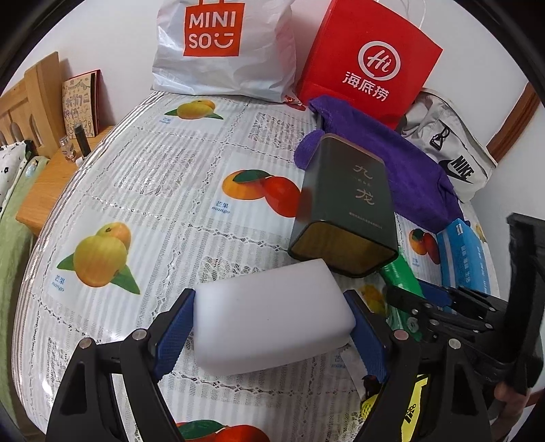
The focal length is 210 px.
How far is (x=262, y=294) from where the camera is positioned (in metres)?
0.108

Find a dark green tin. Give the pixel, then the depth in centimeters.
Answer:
(347,207), 14.3 centimeters

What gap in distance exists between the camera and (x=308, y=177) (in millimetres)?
193

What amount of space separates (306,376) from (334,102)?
1.351 ft

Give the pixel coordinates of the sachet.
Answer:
[400,277]

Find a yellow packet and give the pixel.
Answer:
[411, 409]

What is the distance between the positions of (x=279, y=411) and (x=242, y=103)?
0.399 meters

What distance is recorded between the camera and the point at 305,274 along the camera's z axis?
11.7cm

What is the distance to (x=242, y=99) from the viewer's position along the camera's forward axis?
0.989 ft

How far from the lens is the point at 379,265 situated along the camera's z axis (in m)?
0.161

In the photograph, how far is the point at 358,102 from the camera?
32.4 cm

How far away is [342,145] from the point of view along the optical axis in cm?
18.4

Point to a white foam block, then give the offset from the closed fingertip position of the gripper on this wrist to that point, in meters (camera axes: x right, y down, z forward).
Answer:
[269,315], offset (0.000, 0.004, -0.033)

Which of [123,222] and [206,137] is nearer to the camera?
[123,222]

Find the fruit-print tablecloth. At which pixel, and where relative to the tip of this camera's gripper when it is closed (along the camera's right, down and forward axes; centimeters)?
(153, 190), offset (-11.3, -8.0, 5.0)

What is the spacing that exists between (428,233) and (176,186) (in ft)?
1.168

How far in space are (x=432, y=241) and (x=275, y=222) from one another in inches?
10.24

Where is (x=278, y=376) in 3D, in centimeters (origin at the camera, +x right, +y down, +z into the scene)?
(0.7, 10.5, 13.1)

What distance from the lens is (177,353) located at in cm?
7.7

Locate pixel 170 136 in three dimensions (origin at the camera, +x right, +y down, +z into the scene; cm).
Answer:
(-12.4, -12.7, 22.2)

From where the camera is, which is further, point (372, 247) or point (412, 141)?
point (412, 141)

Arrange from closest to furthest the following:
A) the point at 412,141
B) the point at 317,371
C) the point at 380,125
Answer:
the point at 317,371
the point at 380,125
the point at 412,141
